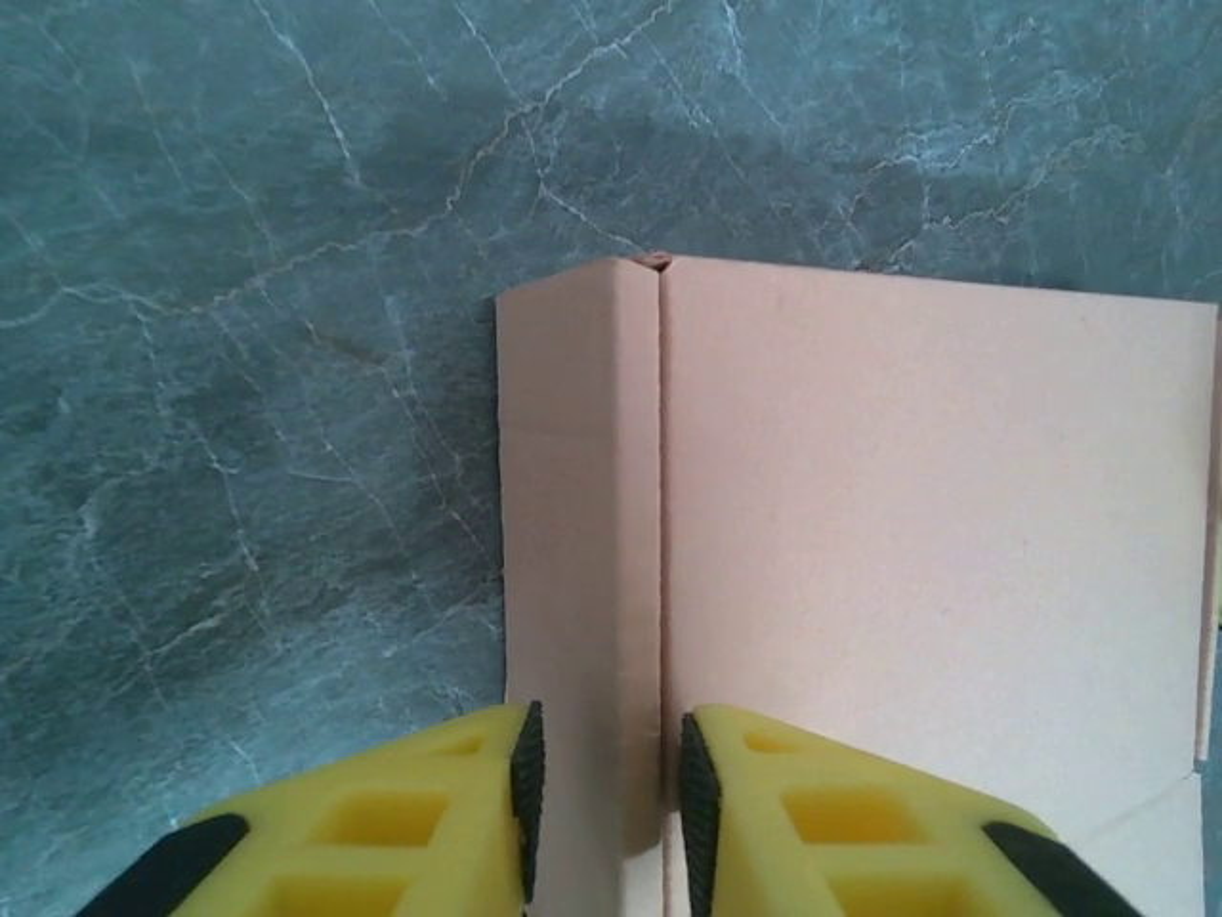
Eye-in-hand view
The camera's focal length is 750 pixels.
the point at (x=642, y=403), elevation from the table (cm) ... 4.0
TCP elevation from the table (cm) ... 3.7
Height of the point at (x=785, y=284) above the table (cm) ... 3.9
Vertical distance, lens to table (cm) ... 11.5
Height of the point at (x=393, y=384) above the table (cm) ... 0.0
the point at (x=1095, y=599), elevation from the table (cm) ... 3.7
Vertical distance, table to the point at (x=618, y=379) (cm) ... 3.9
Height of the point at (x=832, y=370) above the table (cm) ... 4.0
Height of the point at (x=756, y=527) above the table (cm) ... 3.9
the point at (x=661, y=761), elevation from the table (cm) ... 4.0
